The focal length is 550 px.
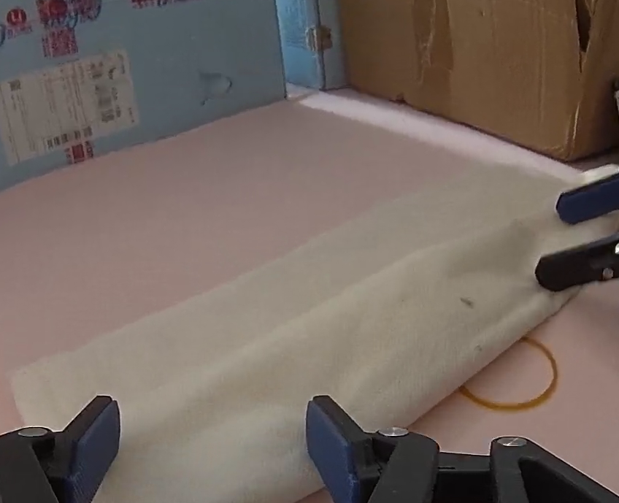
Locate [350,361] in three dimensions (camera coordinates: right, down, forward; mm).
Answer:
(15, 39, 193)

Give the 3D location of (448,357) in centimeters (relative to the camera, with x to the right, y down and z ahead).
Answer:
(5.3, 3.9, 19.7)

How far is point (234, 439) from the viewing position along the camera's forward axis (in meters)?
0.154

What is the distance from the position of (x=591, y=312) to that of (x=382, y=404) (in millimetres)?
123

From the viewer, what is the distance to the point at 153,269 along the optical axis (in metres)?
0.293

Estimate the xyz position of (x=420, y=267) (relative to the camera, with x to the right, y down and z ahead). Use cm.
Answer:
(4.8, 0.7, 23.1)

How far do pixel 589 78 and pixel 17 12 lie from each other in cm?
45.3

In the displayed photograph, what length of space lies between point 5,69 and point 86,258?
0.712 ft

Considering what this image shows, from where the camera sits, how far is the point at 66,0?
1.322 ft

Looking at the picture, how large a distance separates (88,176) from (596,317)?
39.2 cm

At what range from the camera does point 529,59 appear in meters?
0.379

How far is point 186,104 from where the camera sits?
1.679ft

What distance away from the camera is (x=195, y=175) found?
0.410 m

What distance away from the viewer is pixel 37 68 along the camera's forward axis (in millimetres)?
410

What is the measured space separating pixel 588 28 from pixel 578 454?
29.6 cm

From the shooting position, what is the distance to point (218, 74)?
0.522m

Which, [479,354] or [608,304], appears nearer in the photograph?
[479,354]

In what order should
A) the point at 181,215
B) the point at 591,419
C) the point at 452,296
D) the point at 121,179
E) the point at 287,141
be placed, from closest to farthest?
the point at 591,419
the point at 452,296
the point at 181,215
the point at 121,179
the point at 287,141

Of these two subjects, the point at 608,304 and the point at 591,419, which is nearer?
the point at 591,419

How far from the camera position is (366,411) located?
175mm

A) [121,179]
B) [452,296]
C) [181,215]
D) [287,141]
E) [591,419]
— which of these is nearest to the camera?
[591,419]

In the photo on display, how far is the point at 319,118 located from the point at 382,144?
0.099 m

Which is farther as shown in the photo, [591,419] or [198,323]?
[198,323]
